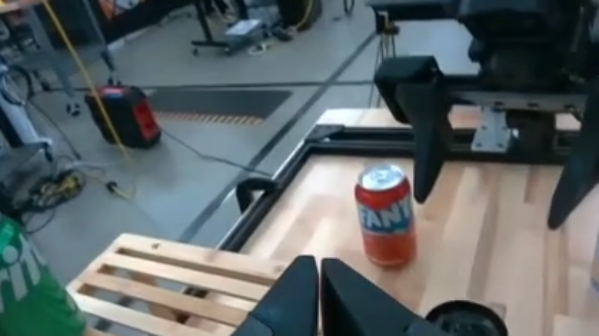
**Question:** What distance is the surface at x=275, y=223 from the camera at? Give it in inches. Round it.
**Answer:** Somewhere near 28 inches.

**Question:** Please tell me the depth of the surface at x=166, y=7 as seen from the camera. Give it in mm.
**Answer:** It's roughly 5921 millimetres from the lens.

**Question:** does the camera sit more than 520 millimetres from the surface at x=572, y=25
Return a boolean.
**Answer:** False

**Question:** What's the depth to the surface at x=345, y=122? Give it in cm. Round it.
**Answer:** It's 94 centimetres away.

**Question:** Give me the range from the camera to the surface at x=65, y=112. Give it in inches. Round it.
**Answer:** 156 inches or so.

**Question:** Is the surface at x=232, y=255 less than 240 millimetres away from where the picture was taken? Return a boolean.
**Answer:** False

